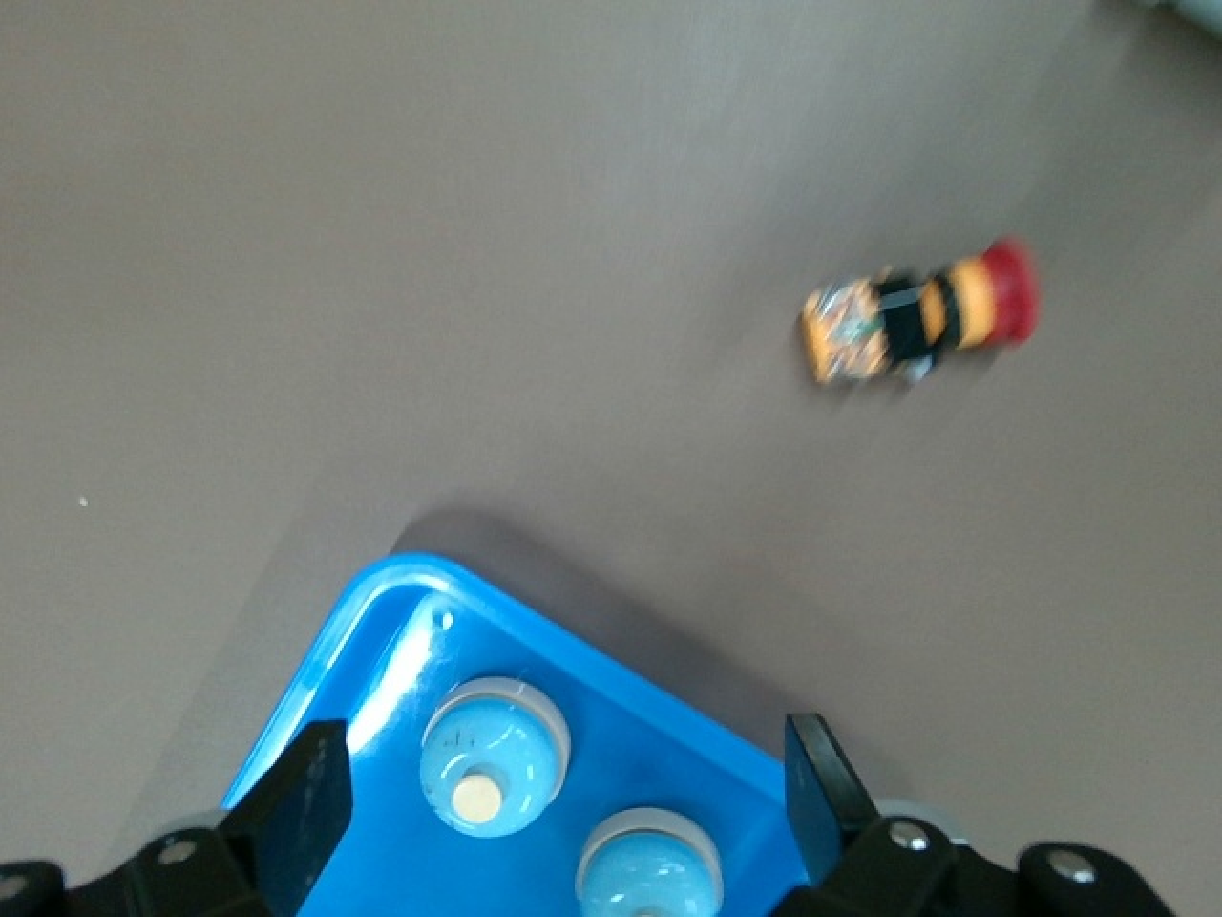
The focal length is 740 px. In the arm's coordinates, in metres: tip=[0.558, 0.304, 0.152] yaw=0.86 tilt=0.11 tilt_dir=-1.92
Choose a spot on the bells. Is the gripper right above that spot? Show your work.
Bells: pixel (491, 749)
Spot straight below the gripper: (623, 545)
Gap right in the image: about -0.049 m
Gap up in the image: about -0.071 m
Image right, in the arm's axes = (cos(yaw), sin(yaw)) = (cos(0.86), sin(0.86)) = (0.652, 0.758)
Image up, in the arm's axes = (-sin(yaw), cos(yaw)) = (-0.758, 0.652)
Move = gap right * image right + gap up * image up = -0.049 * (0.652, 0.758) + (-0.071) * (-0.758, 0.652) = (0.022, -0.083) m
New position = tip + move = (0.558, 0.304) + (0.022, -0.083) = (0.580, 0.221) m
Distance to move = sqrt(0.022^2 + (-0.083)^2) = 0.086 m
Lined up (within 0.02 m)? 0.086 >= 0.02, so no
